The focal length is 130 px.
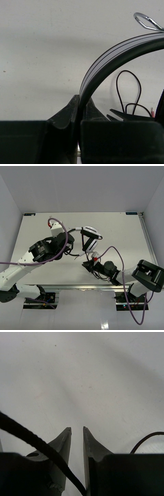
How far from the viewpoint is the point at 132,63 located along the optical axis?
478 mm

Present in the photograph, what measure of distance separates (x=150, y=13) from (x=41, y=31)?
417 millimetres

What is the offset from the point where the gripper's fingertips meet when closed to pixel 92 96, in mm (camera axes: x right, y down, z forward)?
(34, 32, 300)

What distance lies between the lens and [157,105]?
1.555 feet

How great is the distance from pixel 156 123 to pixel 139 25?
55.2 cm

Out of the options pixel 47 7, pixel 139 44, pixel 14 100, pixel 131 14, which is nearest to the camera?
pixel 139 44

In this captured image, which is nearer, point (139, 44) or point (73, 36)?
point (139, 44)

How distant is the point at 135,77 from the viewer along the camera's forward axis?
18.67 inches

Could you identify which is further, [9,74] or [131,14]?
[131,14]

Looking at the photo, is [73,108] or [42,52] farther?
[42,52]

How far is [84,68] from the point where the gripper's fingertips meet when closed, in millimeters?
312

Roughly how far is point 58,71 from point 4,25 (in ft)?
0.734

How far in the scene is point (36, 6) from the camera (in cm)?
45.5

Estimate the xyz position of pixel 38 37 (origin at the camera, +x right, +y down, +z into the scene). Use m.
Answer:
(-0.141, -0.145, 0.446)

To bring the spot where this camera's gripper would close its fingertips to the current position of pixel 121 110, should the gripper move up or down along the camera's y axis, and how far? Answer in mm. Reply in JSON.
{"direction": "down", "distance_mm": 82}

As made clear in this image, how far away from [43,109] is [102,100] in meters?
0.193

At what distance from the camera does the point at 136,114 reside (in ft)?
1.514

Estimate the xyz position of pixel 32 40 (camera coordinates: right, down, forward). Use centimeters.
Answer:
(-16.1, -13.5, 44.3)

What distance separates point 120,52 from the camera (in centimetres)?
9.9

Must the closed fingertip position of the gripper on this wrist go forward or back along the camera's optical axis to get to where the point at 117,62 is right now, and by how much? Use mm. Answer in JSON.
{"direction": "back", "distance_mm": 56}

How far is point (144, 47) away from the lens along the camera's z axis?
9.0cm

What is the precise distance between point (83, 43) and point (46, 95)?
0.214m

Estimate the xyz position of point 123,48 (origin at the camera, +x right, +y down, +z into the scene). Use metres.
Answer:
(0.032, -0.025, 0.101)

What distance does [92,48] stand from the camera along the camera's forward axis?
465mm

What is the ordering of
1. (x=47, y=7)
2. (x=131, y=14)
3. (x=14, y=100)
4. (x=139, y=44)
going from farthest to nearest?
(x=131, y=14), (x=47, y=7), (x=14, y=100), (x=139, y=44)

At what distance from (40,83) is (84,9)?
0.985 ft

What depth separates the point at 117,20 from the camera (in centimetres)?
48.7
